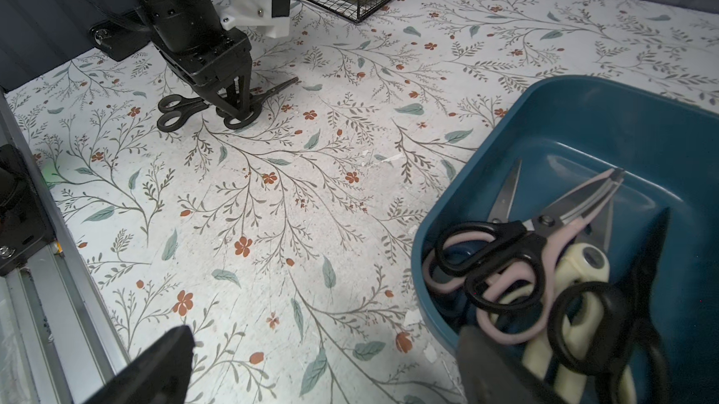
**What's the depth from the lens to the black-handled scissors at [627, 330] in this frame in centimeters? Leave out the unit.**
17.3

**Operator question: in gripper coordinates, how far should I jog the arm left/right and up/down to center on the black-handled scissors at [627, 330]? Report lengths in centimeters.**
right: 18.5, then down: 6.6

